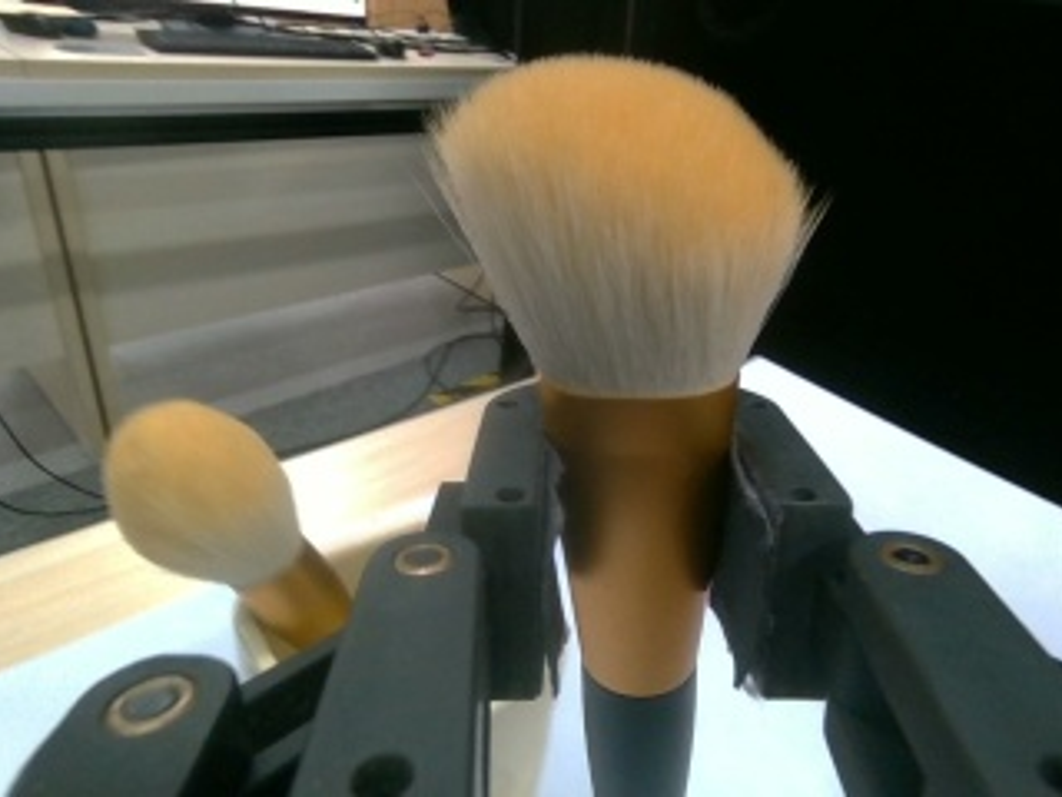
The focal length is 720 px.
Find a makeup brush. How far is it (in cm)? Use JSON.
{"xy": [194, 473], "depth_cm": 17.7}
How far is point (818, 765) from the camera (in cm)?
31.5
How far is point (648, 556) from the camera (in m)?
0.089
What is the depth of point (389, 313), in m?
1.874
